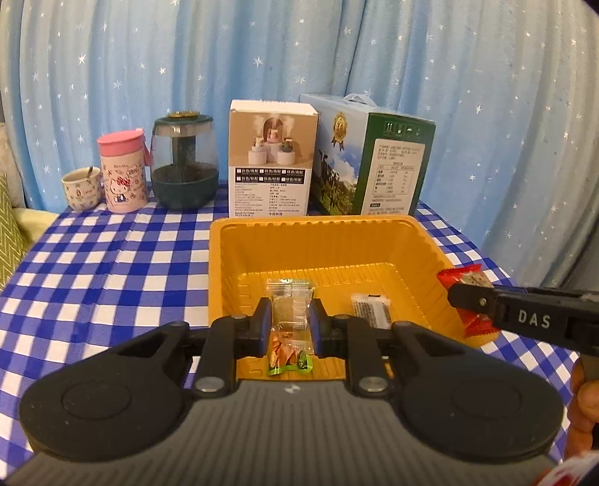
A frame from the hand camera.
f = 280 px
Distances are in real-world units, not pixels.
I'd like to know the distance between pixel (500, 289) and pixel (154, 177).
50.1 centimeters.
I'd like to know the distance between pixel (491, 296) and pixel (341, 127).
33.0 centimeters.
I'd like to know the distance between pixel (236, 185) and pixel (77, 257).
27.9 centimeters.
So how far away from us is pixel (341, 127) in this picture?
39.6 centimeters.
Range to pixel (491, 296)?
14.1 centimeters.
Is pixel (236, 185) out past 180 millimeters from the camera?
Yep.
